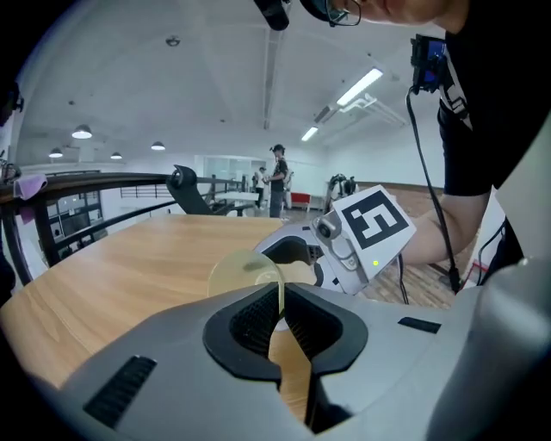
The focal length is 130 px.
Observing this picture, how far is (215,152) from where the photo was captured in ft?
14.874

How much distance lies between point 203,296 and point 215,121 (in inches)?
231.25

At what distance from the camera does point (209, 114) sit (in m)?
3.475

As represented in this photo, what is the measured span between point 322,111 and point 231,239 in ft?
11.526

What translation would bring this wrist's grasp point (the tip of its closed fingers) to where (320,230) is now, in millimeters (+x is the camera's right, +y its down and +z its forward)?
(42, -39, 39)

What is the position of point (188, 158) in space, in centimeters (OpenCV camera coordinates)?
(-357.8, -237.3, 429.9)

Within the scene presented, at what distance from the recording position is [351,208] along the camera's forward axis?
0.131 meters

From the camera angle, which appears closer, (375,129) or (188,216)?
(188,216)

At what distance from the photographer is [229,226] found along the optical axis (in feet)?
1.961

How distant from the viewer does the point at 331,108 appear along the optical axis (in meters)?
2.156

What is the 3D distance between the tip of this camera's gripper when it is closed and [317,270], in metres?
0.050

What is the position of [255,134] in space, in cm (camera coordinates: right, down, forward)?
(-91.3, -334.8, 462.9)

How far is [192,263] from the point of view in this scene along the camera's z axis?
0.292 meters

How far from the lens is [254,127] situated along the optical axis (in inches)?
177.66

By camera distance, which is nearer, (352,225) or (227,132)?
(352,225)

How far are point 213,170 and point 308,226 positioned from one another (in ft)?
19.086

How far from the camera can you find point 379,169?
9.085 ft

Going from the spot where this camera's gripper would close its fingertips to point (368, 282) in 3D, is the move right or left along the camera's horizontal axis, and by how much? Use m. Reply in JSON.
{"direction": "right", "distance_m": 0.084}

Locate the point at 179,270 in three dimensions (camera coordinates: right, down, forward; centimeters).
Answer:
(-23.7, 12.4, 25.6)

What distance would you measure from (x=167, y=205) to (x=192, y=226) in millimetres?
624

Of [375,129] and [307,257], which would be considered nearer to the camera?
[307,257]

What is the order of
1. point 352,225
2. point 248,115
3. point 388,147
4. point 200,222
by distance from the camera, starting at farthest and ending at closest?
point 248,115
point 388,147
point 200,222
point 352,225

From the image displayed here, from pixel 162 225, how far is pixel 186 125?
574.3 centimetres

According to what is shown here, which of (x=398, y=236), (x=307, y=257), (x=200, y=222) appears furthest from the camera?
(x=200, y=222)

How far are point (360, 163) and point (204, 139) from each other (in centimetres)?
561.8

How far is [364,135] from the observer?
303.2 cm

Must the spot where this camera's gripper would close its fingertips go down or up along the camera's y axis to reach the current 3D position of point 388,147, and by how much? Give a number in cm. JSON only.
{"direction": "up", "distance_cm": 177.9}
